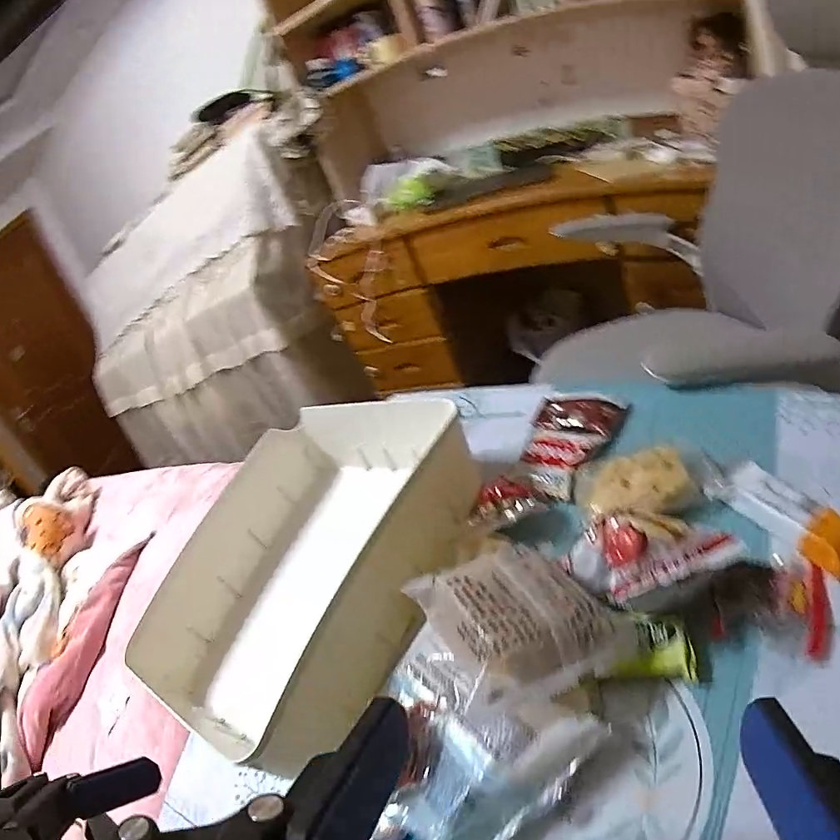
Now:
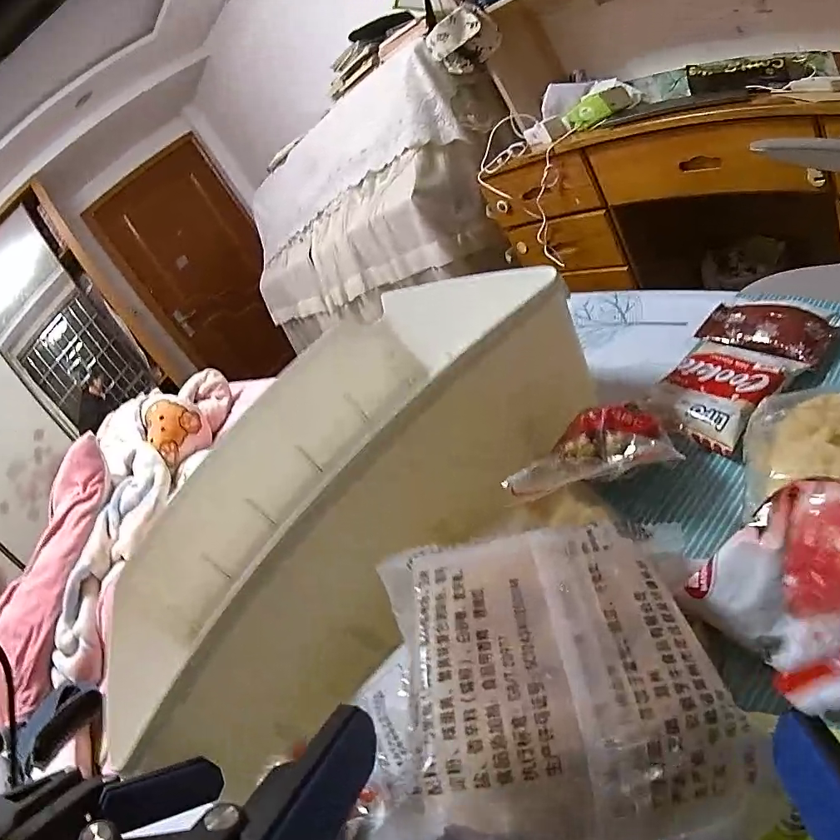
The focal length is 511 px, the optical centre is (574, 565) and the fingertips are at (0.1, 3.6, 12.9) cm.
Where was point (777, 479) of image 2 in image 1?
[596, 511]
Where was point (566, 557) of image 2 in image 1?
[510, 561]
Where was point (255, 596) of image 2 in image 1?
[324, 631]
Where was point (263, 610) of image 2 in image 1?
[328, 639]
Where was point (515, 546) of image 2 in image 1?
[486, 561]
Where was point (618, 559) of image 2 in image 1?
[533, 559]
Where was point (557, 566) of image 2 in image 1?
[508, 565]
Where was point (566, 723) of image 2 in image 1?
[538, 617]
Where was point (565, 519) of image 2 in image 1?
[490, 548]
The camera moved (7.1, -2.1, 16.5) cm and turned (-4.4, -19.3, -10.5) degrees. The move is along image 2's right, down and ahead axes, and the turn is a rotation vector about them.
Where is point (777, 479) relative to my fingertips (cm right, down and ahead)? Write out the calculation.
Match in image 1: (596, 511)
Lens distortion: too large to triangulate
Depth by eye ≈ 18.3 cm
Right of the camera ≈ 7.8 cm
Down from the camera ≈ -3.3 cm
Offset = (right, down, depth) − fingertips = (7.8, -3.3, 18.3) − (0.1, 3.6, 12.9) = (7.7, -6.9, 5.4) cm
Between the fingers? no
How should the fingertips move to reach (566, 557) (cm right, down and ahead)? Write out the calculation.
Match in image 1: (510, 561)
Lens distortion: small
Corrected for the turn = (510, 561) rotated by (4.4, 19.3, 10.5) degrees = (689, 525)
Disparity in x = 689 − 566 = 123 px
Pixels from centre = 689 − 574 = 115 px
Depth = (focal length × move right − pixels from centre × move ahead) ÷ disparity = (511 × 7.1 − 115 × 16.5) ÷ 123 = (3628.1 − 1897.5) ÷ 123 = 1730.6 ÷ 123 = 14.1 cm
Right of the camera = (x − centre x) × depth ÷ focal length = (566 − 574) × 14.1 ÷ 511 = -0.2 cm
Down from the camera = (y − centre y) × depth ÷ focal length = (557 − 565) × 14.1 ÷ 511 = -0.2 cm
Offset = (right, down, depth) − fingertips = (-0.2, -0.2, 14.1) − (0.1, 3.6, 12.9) = (-0.3, -3.8, 1.2) cm
Between the fingers? no
